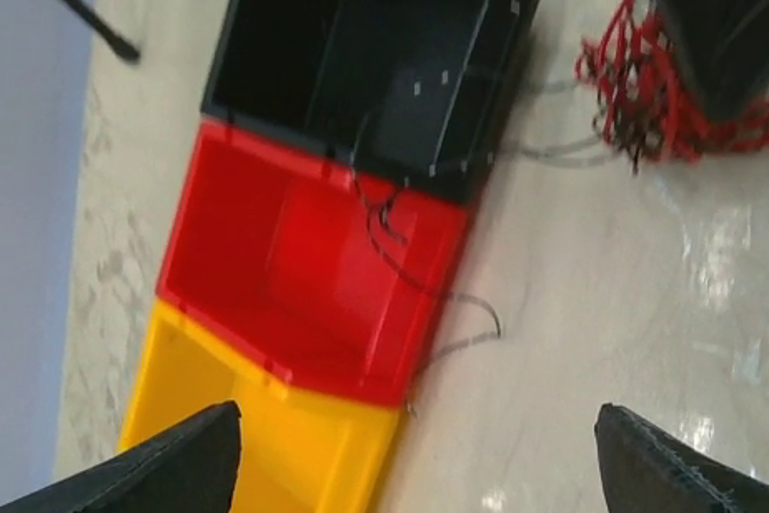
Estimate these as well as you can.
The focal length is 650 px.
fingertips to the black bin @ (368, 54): 34.2 centimetres
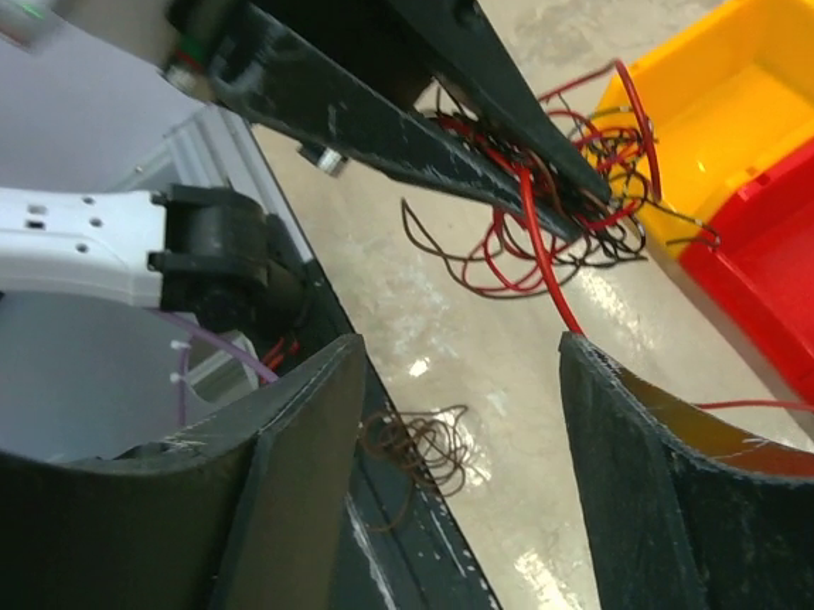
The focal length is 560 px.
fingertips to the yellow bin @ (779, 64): 41.4 centimetres
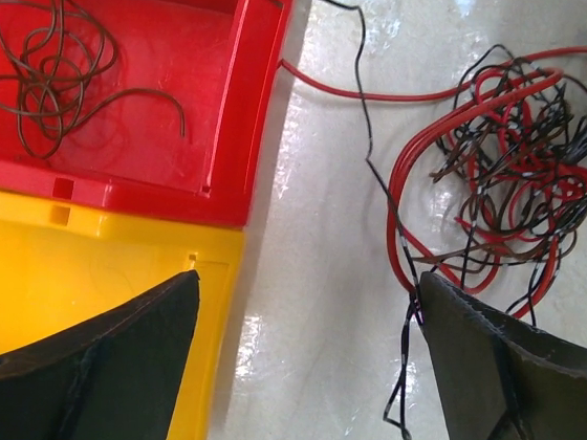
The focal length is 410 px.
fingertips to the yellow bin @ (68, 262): 15.2 centimetres
